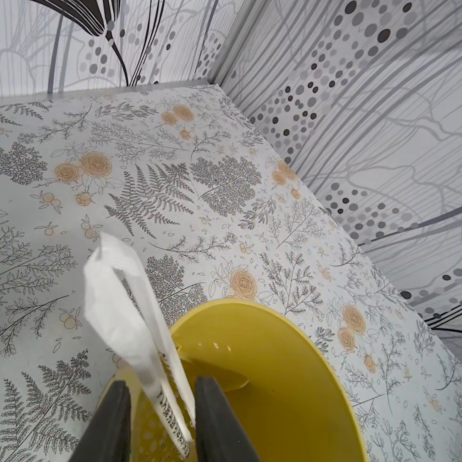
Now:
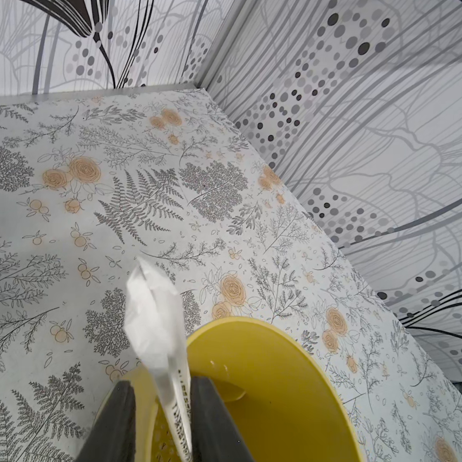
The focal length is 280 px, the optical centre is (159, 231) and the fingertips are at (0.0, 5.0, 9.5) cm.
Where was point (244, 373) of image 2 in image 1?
[245, 359]
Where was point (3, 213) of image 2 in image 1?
[17, 205]
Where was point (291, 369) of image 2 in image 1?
[293, 356]
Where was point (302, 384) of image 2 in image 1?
[306, 372]
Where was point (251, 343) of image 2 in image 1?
[250, 326]
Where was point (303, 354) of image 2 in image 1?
[312, 347]
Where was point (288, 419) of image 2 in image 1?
[291, 407]
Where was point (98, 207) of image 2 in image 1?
[108, 200]
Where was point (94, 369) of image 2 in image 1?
[101, 356]
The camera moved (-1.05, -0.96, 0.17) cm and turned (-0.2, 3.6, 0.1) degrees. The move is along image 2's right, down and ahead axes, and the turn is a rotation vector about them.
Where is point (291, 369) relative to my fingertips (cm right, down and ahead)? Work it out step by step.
Match in image 1: (293, 356)
Lens distortion: small
Without the rotation = (293, 356) rotated by (0.2, -3.6, -0.1) degrees = (272, 351)
Parallax in x = 272 - 291 = -19 px
Pixels from centre = 272 - 159 = 113 px
Depth = (focal length * move right - pixels from centre * move ahead) / parallax = (280 * (-1.05) - 113 * 0.17) / (-19) = (-294 - 19.21) / (-19) = -313.21 / (-19) = 16.5 cm
Right of the camera: about 7.8 cm
Down from the camera: about 7.6 cm
Offset = (right, down, depth) - fingertips = (7.8, 7.6, 16.5) - (0.0, 5.0, 9.5) = (7.8, 2.6, 7.0) cm
Between the fingers? no
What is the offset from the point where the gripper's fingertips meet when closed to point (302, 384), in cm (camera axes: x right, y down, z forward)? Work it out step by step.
Match in image 1: (306, 372)
Lens distortion: small, but non-square pixels can throw off triangulation
Depth by eye: about 16.2 cm
Right of the camera: about 8.3 cm
Down from the camera: about 8.2 cm
Offset = (right, down, depth) - fingertips = (8.3, 8.2, 16.2) - (0.0, 5.0, 9.5) = (8.3, 3.2, 6.7) cm
Between the fingers? no
